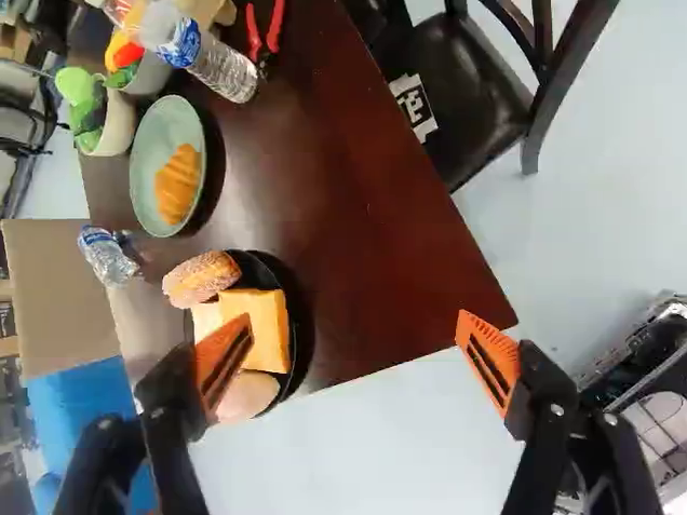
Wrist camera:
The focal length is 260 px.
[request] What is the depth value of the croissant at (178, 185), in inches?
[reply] ~17.5 in
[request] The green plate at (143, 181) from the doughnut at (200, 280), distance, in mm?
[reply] ~336 mm
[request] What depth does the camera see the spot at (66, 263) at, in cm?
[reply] ~71.1 cm
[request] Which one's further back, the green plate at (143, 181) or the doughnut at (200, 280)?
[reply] the green plate
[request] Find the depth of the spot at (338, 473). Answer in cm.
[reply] ~110.5 cm
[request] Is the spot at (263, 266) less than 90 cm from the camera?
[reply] yes
